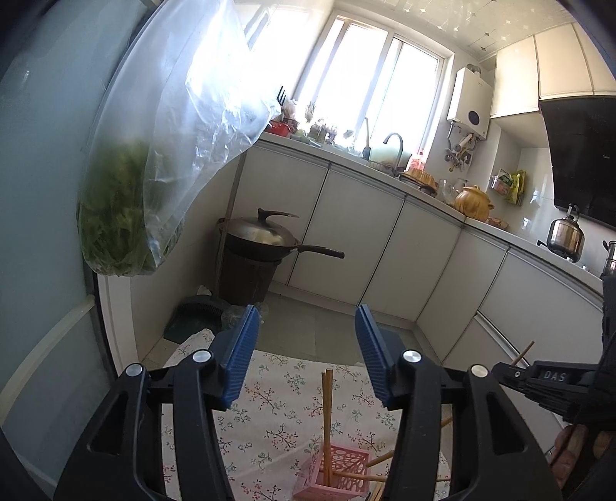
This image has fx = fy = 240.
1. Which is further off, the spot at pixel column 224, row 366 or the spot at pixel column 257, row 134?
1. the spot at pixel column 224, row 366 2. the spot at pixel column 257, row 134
2. the spot at pixel column 257, row 134
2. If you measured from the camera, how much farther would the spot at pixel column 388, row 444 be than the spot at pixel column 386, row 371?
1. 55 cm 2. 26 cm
2. 26 cm
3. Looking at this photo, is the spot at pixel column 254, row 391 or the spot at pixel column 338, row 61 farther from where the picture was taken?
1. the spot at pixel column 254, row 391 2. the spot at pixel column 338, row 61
2. the spot at pixel column 338, row 61
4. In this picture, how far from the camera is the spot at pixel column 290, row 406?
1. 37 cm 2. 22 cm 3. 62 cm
1. 37 cm
